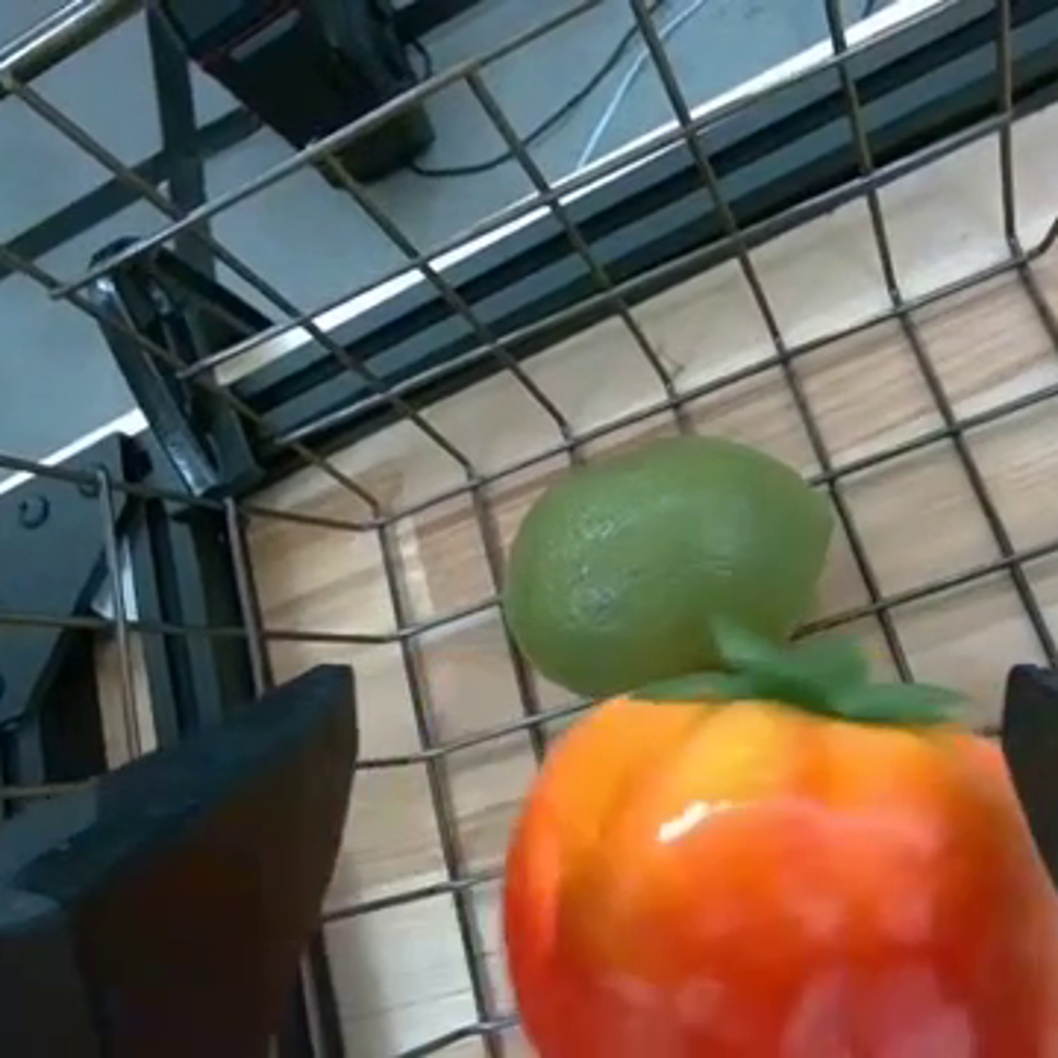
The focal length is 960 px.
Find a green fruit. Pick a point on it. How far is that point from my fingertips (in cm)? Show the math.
Where the fingertips would meet: at (687, 704), depth ≈ 11.0 cm
Green fruit: at (671, 542), depth ≈ 16.0 cm
Forward = object depth - fingertip depth = 16.0 - 11.0 = 5.0 cm
Right of the fingertips ≈ 0.2 cm
Down from the fingertips ≈ -1.8 cm
Total distance = √(forward² + right² + down²) = √(5.0² + 0.2² + (-1.8)²) = 5.3 cm
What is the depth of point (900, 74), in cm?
18.8
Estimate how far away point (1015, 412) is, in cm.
18.3
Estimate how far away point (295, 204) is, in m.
1.373
